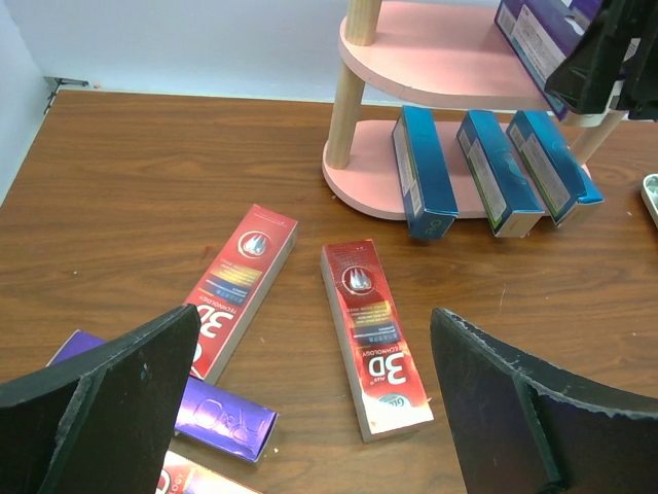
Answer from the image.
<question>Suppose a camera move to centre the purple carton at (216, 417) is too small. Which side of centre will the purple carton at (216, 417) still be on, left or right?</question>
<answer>left</answer>
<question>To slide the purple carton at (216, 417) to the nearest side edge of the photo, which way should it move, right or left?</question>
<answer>left</answer>
